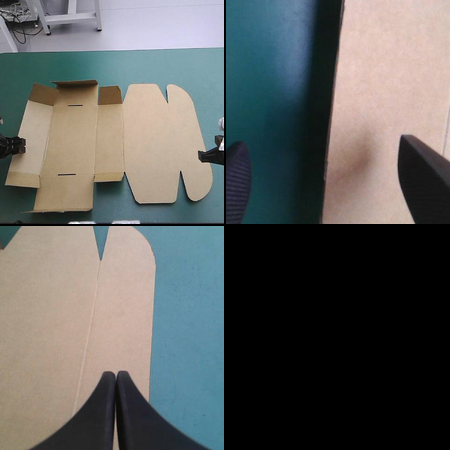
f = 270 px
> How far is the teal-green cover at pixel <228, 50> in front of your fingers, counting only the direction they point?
4.5 cm in the pointing direction.
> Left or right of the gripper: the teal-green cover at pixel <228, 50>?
Left, as far as I can tell.
